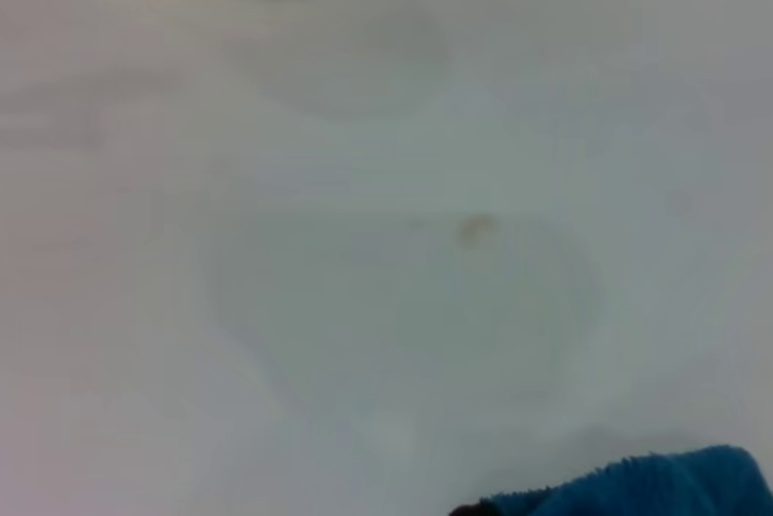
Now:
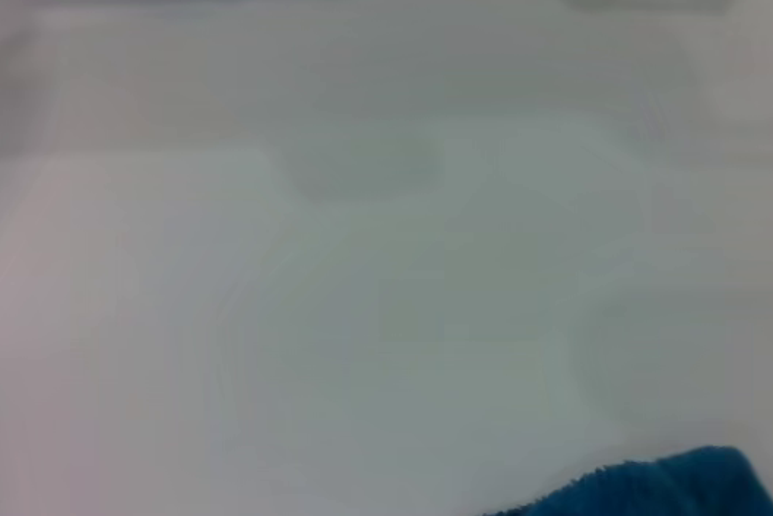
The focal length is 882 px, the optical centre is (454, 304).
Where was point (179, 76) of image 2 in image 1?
out of view
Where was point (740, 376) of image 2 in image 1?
[52, 380]
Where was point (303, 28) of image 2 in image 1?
out of view
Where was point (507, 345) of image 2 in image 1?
out of view
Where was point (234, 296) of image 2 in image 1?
out of view
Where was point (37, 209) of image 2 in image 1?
out of view
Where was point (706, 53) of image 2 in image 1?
out of view
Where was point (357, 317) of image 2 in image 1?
out of view
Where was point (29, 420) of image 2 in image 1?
out of view
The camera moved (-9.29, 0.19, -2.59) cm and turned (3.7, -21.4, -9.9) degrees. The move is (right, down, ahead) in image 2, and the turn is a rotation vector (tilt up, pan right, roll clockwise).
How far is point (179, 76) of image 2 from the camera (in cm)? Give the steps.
Same point in image 1: out of view, so can't triangulate
Depth ≈ 31.5 cm
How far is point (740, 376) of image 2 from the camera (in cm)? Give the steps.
Same point in image 1: (52, 380)
Lens distortion: small
With the camera's turn undone = (52, 380) rotated by (-3.7, 21.4, 9.9) degrees = (393, 391)
Shift in x = 393 - 740 = -347 px
Pixels from centre = 393 - 454 = -61 px
Depth = (focal length * move right - pixels from centre * move ahead) / shift = (882 * (-9.29) - (-61) * (-2.59)) / (-347) = (-8193.78 - 157.99) / (-347) = -8351.77 / (-347) = 24.1 cm
